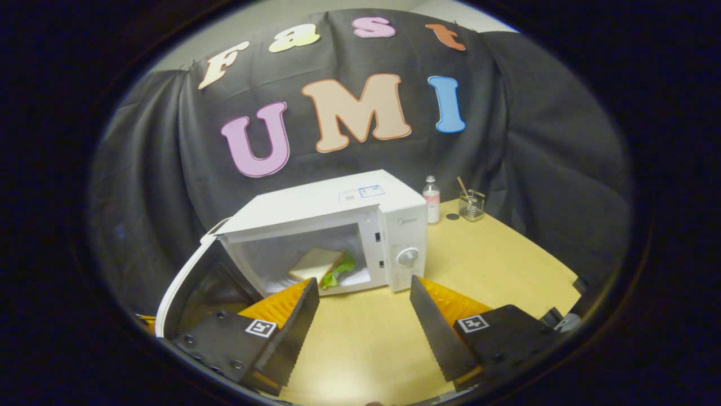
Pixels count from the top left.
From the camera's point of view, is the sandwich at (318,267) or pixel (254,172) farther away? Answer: pixel (254,172)
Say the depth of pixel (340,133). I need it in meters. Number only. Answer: 0.590
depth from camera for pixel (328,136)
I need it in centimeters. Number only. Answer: 58.9
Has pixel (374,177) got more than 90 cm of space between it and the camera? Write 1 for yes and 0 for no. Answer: 0
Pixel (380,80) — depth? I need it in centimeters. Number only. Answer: 50.5
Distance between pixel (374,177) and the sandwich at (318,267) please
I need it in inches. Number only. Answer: 11.4
